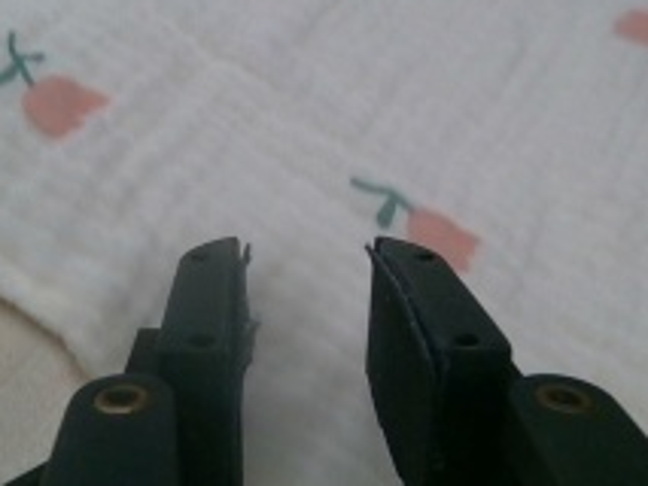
Prompt: The spot at (454, 308) — depth? Give it in inches.
Response: The spot at (454, 308) lies at roughly 3.2 inches from the camera.

Prompt: Would you say the spot at (135, 205) or the cloth at (451, 71) is farther from the camera?
Response: Out of the spot at (135, 205) and the cloth at (451, 71), the one further from the camera is the cloth at (451, 71).

Prompt: How far back from the lens is the spot at (324, 198)? Give it in inches.
Response: From the look of it, the spot at (324, 198) is 5.6 inches from the camera.

Prompt: does the spot at (193, 305) exceed 2 inches in distance from the camera
True or false?
Response: True.

Prompt: Camera-to-spot at (540, 25) range? Give it in inches.
Response: From the look of it, the spot at (540, 25) is 7.4 inches from the camera.

Prompt: Is the distance from the camera to the spot at (196, 478) smaller than the distance from the camera to the spot at (491, 150)? True or false?
Response: True.

Prompt: How far apart are the spot at (454, 308) and the cloth at (451, 71) in real space, point to point? Give it in inches.
Response: In the real scene, the spot at (454, 308) and the cloth at (451, 71) are separated by 4.0 inches, point to point.

